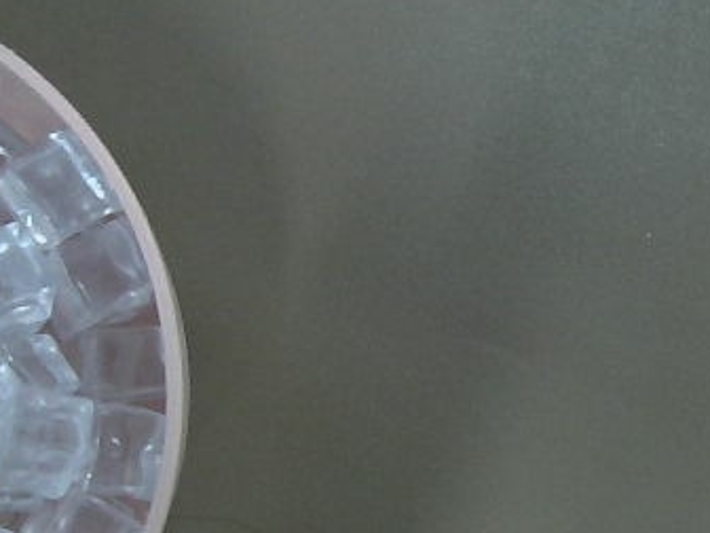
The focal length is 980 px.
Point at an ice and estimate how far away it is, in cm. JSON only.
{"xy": [53, 189], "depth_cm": 24.8}
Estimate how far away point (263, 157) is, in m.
0.320
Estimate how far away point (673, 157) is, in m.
0.317
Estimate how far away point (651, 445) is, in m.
0.315
